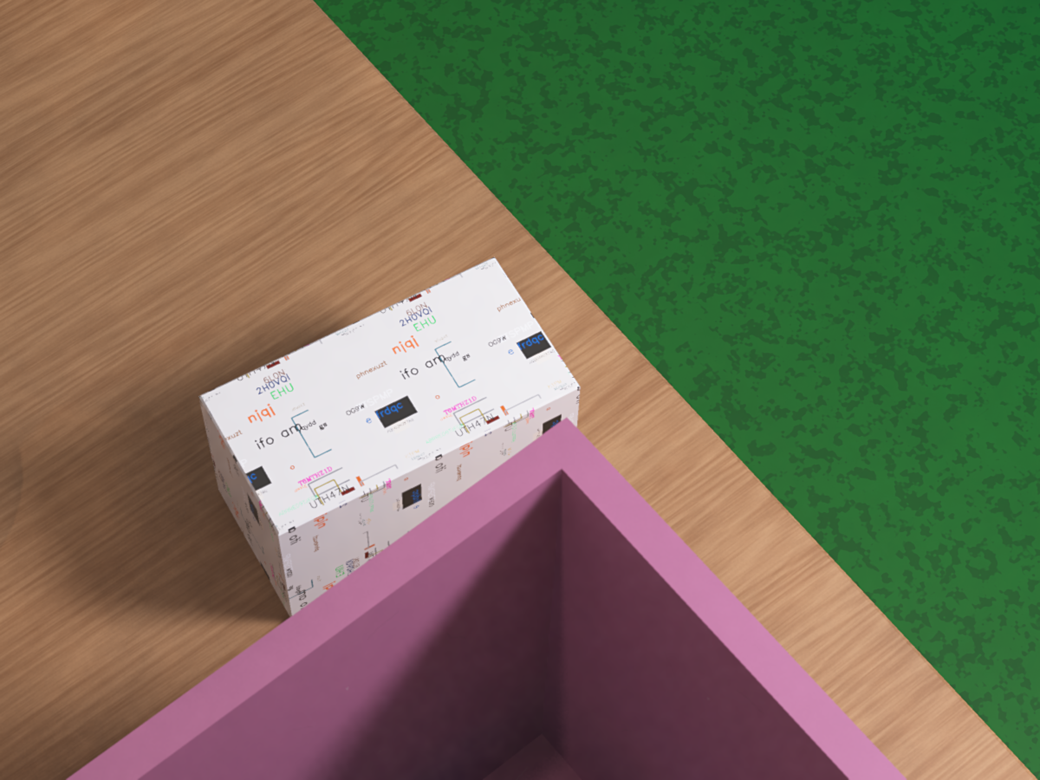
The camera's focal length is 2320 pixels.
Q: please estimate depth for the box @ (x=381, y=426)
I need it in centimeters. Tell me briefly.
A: Roughly 83.5 cm.
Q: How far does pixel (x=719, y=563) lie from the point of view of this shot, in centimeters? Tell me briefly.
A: Depth: 89.7 cm.
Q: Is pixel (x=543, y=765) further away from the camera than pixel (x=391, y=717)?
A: Yes.
